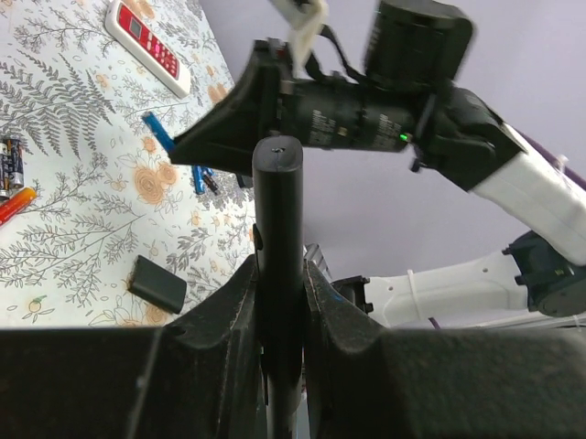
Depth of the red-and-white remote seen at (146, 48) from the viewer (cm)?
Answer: Roughly 44.6 cm.
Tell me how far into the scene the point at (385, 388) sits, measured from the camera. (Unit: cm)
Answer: Roughly 3.3 cm.
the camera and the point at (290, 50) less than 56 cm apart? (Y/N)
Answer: Y
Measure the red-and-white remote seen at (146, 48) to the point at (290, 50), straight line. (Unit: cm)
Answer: I get 27.5 cm.
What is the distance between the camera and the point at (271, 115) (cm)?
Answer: About 27.4 cm.
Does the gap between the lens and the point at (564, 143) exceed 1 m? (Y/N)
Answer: N
